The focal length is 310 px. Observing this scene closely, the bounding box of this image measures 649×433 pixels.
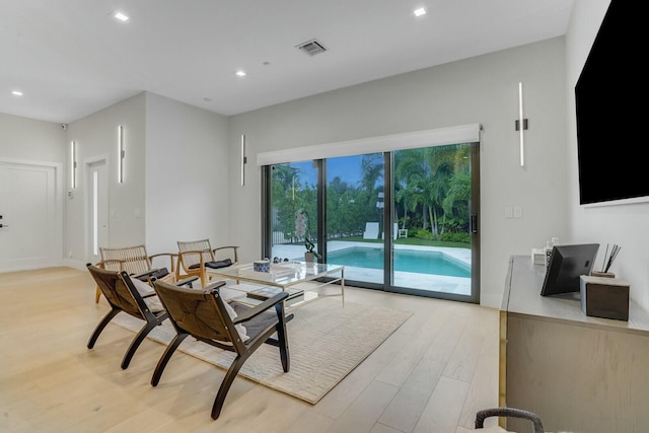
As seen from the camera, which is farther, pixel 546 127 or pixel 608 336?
pixel 546 127

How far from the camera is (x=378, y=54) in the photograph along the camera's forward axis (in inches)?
149

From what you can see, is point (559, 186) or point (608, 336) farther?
point (559, 186)

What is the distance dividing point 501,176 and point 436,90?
141 centimetres

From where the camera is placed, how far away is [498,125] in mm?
3738

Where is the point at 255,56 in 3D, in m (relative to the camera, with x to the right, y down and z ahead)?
(-0.86, -1.98, 3.85)

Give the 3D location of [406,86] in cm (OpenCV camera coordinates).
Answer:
(114, -181, 434)

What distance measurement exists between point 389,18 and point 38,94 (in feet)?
18.7

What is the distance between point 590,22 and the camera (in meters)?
2.20

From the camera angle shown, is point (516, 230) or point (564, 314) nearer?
point (564, 314)

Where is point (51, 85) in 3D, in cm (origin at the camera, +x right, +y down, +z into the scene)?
(-415, -198, 473)

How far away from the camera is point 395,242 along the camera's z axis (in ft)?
14.9

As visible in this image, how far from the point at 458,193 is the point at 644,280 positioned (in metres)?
2.79

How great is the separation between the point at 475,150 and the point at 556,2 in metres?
1.56

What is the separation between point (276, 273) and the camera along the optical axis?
3.60 m

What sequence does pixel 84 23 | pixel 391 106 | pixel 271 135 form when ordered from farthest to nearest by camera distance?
pixel 271 135, pixel 391 106, pixel 84 23

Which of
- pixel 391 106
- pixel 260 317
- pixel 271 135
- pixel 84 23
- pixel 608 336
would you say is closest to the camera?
pixel 608 336

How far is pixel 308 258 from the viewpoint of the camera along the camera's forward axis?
4414mm

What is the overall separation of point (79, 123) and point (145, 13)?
476cm

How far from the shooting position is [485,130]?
3.81 m

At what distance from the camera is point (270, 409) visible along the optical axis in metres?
1.93

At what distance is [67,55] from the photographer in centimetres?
382

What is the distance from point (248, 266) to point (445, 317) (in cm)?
248
